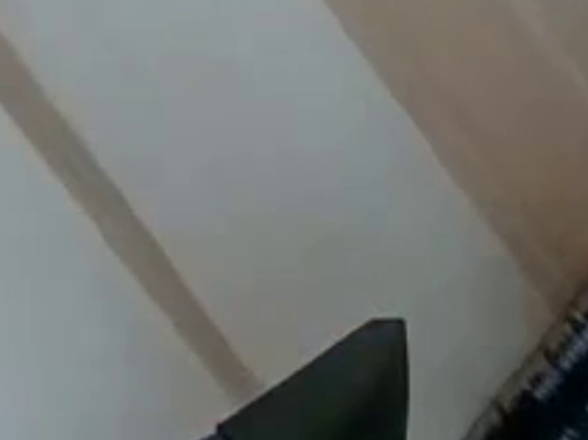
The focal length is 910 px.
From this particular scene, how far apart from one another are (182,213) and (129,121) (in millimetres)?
14

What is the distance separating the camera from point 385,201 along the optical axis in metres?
0.120

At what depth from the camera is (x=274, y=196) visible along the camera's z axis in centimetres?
12.4

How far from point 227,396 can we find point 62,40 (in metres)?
0.053

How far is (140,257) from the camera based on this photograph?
0.132 metres

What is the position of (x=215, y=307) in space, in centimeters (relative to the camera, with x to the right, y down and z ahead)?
(-1.0, 1.2, 13.0)

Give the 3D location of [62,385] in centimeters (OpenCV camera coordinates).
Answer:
(-3.2, 2.4, 13.9)

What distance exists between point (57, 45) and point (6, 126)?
0.044 ft

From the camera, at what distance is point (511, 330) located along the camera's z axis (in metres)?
0.118

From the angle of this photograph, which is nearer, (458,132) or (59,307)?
(458,132)

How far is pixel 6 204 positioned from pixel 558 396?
80mm

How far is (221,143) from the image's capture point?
0.411ft

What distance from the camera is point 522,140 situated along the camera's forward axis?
0.372ft

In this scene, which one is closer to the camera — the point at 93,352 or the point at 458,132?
the point at 458,132

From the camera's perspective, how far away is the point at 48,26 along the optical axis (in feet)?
0.424

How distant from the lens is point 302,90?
0.396 ft

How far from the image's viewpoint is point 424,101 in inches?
4.57

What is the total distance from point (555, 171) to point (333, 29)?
0.034 m

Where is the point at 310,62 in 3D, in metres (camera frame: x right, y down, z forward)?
(0.003, -0.021, 0.120)

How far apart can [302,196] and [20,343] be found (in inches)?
1.86
